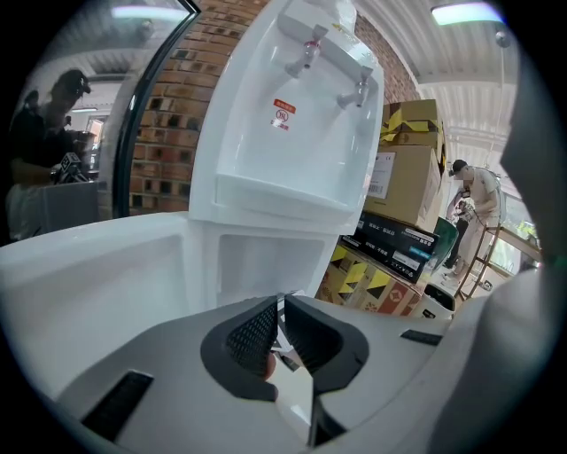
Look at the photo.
Q: Relative to the camera, is the spot at (353, 296) farther off than the spot at (394, 188)?
A: yes
Q: i need the depth for the spot at (392, 154)
A: 315 millimetres
Q: Tell me how much more distant the spot at (386, 261) is than the spot at (213, 219).
A: 222 millimetres
Q: Which of the spot at (213, 137) or the spot at (268, 124) is the shorter distance from the camera?
A: the spot at (213, 137)
